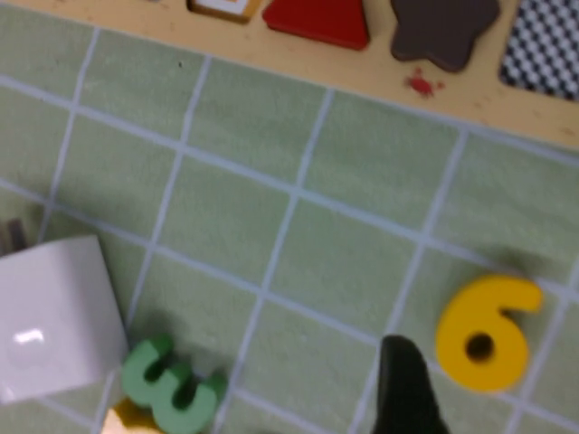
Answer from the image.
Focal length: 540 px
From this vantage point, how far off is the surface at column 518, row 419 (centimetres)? 19.6 cm
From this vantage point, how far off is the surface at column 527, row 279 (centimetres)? 19.3 cm
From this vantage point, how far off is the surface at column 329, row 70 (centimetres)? 20.3 cm
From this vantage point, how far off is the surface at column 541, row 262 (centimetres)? 19.2 cm
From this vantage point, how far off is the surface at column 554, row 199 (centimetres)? 19.0 cm
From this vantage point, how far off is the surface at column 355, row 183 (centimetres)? 20.5 cm
